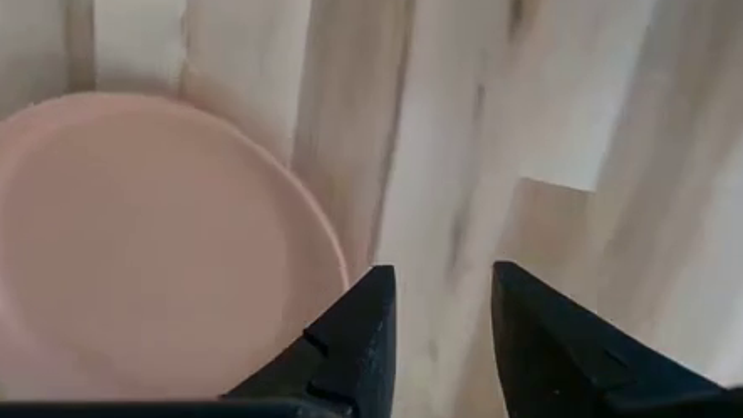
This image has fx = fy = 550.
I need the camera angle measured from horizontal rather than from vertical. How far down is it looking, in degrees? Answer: 67 deg.
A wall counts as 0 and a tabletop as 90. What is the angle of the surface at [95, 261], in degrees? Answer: 89 deg.
